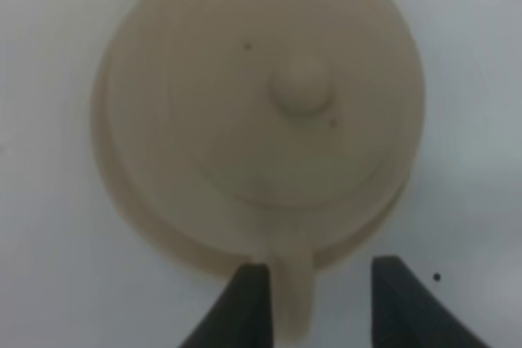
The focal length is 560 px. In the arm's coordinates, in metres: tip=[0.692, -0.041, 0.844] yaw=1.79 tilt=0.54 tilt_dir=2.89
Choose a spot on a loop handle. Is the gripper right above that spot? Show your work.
Loop handle: at (293, 289)
Spot straight below the gripper: (238, 247)
Offset right in the picture ≈ 0.022 m
Offset up in the picture ≈ -0.016 m
Picture right, in the arm's axes = (cos(yaw), sin(yaw)) = (cos(1.79), sin(1.79)) = (-0.217, 0.976)
Picture up, in the arm's axes = (-sin(yaw), cos(yaw)) = (-0.976, -0.217)
Move = offset right × picture right + offset up × picture up = 0.022 × (-0.217, 0.976) + (-0.016) × (-0.976, -0.217) = (0.011, 0.025) m
Goal = tip + move = (0.692, -0.041) + (0.011, 0.025) = (0.703, -0.016) m
Length of the move = √(0.011² + 0.025²) = 0.027 m
Lined up (within 0.02 m)? 0.027 ≥ 0.02, so no
